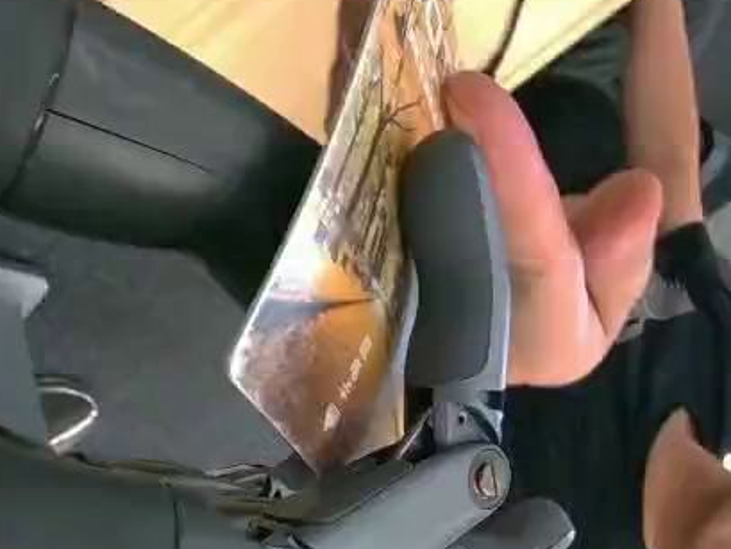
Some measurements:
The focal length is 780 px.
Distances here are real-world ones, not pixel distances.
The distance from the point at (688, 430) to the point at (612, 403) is 0.09 m.
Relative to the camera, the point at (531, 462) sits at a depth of 0.78 m.
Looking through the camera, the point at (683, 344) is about 0.84 m away.
